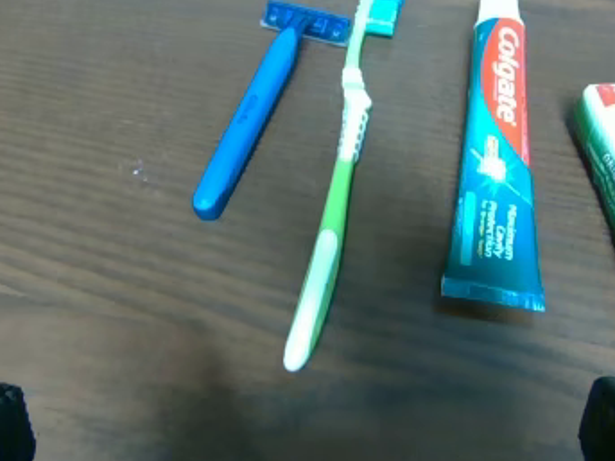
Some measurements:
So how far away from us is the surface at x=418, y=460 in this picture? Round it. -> ~18 centimeters
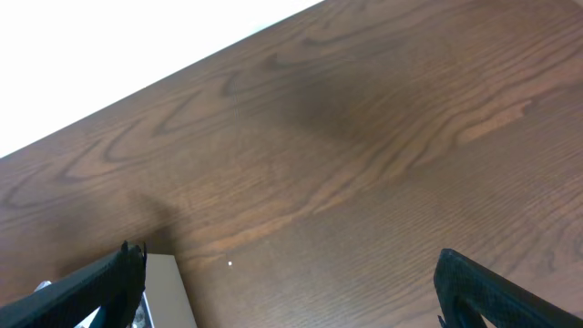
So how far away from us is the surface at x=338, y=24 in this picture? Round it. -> ~52 centimeters
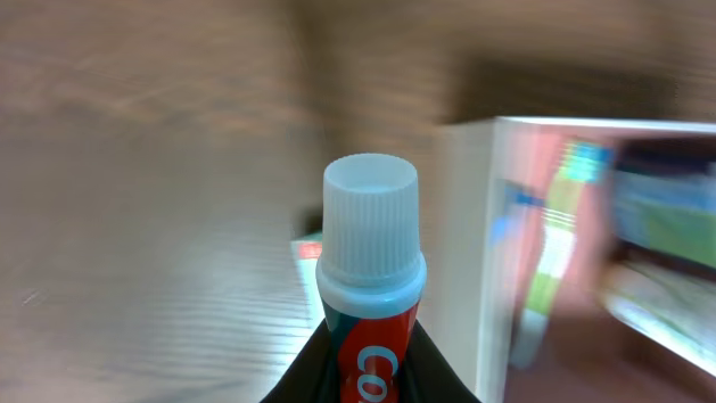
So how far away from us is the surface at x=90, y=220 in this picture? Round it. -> ~24 centimeters
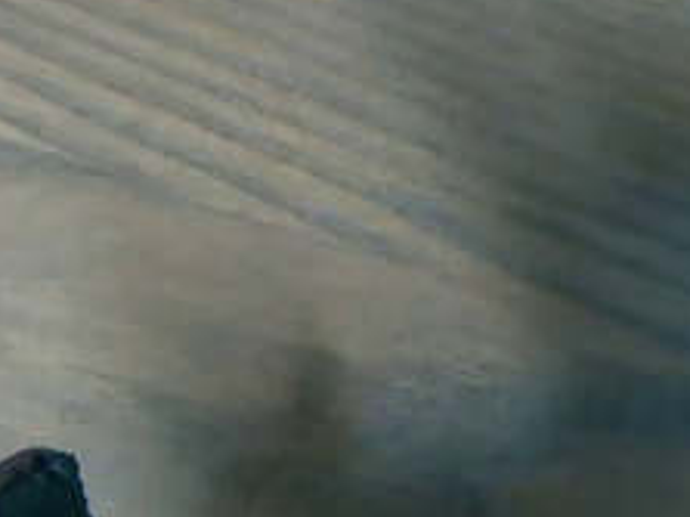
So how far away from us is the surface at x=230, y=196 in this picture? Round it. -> ~19 centimeters
